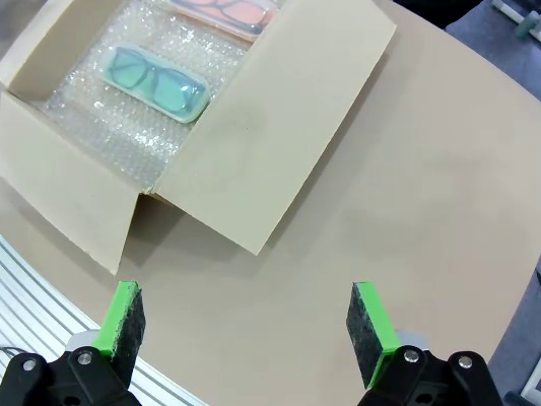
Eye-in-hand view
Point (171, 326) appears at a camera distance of 0.42 metres.
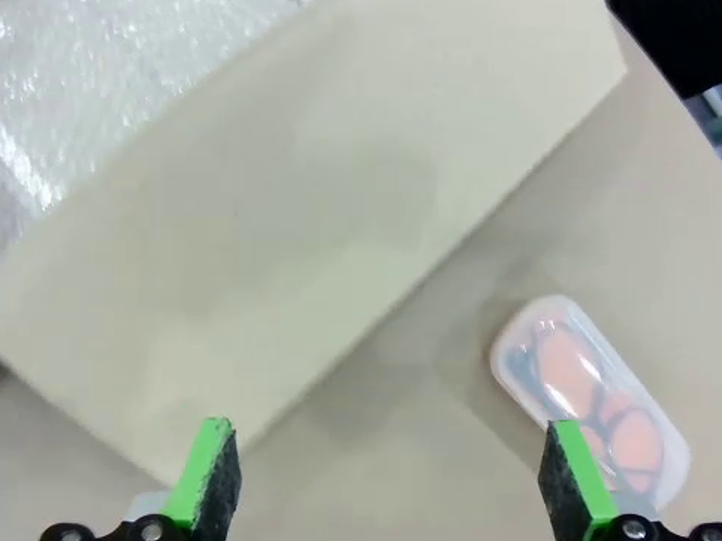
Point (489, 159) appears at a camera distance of 0.25 metres.
